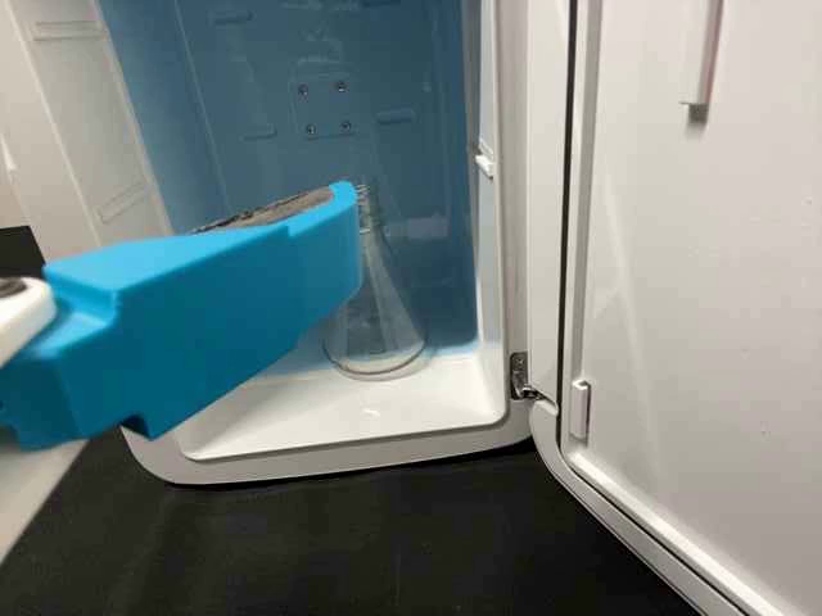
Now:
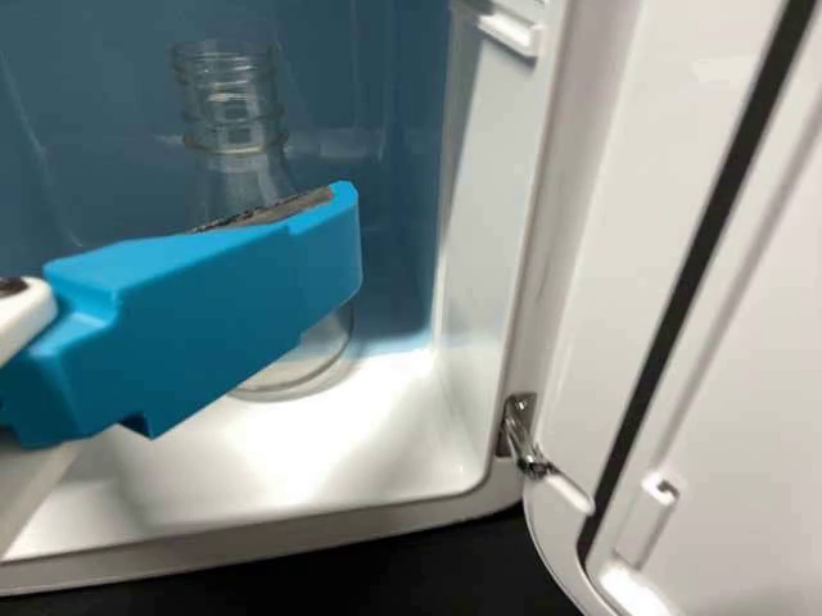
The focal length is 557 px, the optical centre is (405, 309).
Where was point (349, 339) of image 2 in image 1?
[426, 345]
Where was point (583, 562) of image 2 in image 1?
[561, 451]
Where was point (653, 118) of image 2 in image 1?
[540, 198]
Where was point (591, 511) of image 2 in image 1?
[557, 413]
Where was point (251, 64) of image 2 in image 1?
[367, 187]
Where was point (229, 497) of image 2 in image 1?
[356, 426]
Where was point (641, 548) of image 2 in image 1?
[582, 427]
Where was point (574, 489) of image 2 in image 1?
[549, 402]
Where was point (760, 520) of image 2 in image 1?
[620, 386]
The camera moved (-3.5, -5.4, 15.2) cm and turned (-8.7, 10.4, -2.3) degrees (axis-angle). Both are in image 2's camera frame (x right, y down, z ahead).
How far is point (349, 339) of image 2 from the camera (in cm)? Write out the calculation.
In image 1: (426, 345)
Lens distortion: small
With the camera's turn undone = (426, 345) rotated by (8.7, -10.4, 2.3) degrees = (324, 259)
Parallax in y = 259 − 339 = -80 px
Pixels from centre = 259 − 309 = -50 px
Depth = (focal length × move down − pixels from centre × move ahead) / parallax = (557 × (-5.4) − (-50) × 15.2) / (-80) = (-3007.8 − (-760)) / (-80) = -2247.8 / (-80) = 28.1 cm
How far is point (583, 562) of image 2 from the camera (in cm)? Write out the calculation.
In image 1: (561, 451)
Lens distortion: small
With the camera's turn undone = (561, 451) rotated by (8.7, -10.4, 2.3) degrees = (450, 364)
Parallax in y = 364 − 562 = -198 px
Pixels from centre = 364 − 309 = 55 px
Depth = (focal length × move down − pixels from centre × move ahead) / parallax = (557 × (-5.4) − 55 × 15.2) / (-198) = (-3007.8 − 836) / (-198) = -3843.8 / (-198) = 19.4 cm
